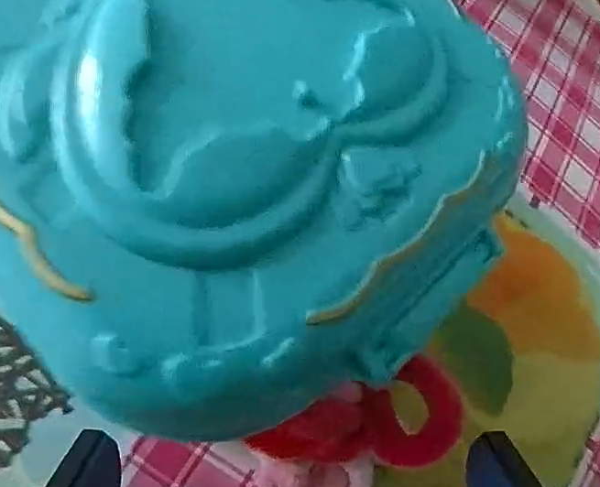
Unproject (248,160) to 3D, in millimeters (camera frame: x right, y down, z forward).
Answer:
(-5, -9, 60)

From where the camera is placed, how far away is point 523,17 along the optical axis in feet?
0.709

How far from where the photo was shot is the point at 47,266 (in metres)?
0.055

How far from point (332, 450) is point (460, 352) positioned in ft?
0.206

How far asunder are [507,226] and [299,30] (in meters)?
0.127

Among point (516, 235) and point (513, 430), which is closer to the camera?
point (513, 430)

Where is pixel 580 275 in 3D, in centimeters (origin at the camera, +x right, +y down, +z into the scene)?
(9.7, 1.0, 17.6)

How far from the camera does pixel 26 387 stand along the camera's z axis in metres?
0.125

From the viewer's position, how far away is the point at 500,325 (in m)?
0.162

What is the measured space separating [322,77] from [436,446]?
7.6 centimetres

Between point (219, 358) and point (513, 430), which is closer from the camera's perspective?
point (219, 358)

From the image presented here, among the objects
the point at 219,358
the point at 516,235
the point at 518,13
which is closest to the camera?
the point at 219,358

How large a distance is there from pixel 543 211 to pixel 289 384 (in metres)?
0.151

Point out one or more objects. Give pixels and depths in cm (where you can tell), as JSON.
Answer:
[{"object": "red scrunchie", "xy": [411, 424]}, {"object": "big turquoise plastic case", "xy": [201, 140], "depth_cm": 6.0}]

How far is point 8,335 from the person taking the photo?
0.420 feet

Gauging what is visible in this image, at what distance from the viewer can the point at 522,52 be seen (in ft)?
0.678

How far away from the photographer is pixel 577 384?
0.163 metres

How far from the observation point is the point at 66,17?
0.207 feet
